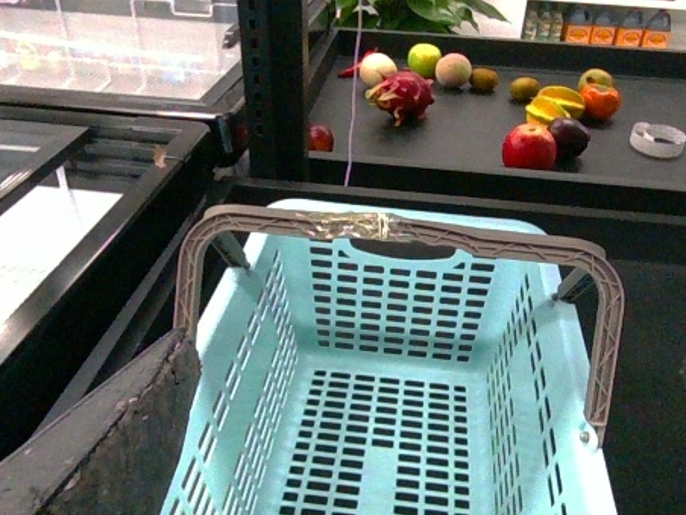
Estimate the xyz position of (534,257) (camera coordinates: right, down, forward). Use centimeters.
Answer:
(12.0, 0.0, 37.2)

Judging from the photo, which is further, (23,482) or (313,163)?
(313,163)

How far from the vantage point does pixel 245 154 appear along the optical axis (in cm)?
96.7

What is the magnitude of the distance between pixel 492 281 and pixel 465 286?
0.030 m

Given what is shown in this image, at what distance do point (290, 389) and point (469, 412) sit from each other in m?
0.196

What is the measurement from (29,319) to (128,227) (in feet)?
0.535

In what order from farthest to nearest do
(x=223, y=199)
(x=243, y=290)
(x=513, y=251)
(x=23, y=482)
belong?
(x=223, y=199) > (x=243, y=290) > (x=513, y=251) > (x=23, y=482)

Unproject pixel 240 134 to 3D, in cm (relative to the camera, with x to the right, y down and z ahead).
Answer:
(-15.9, -19.2, 94.5)

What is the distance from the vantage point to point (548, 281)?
1.735 feet

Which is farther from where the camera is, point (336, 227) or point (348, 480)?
point (348, 480)

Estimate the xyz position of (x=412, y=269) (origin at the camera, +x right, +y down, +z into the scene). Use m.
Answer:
(0.074, 0.012, 0.642)

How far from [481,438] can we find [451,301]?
0.144 metres

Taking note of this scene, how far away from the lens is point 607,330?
374mm

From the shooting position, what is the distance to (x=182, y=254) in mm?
406

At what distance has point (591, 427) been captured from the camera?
391 millimetres

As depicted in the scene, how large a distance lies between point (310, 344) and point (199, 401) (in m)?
0.293

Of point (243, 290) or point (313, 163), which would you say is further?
point (313, 163)

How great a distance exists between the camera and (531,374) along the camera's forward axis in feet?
1.704

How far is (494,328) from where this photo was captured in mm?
656

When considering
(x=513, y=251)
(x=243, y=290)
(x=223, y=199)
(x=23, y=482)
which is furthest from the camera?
(x=223, y=199)

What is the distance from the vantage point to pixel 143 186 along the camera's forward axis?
750 millimetres

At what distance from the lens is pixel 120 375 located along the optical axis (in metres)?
0.090

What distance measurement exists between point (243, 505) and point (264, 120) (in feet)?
1.801
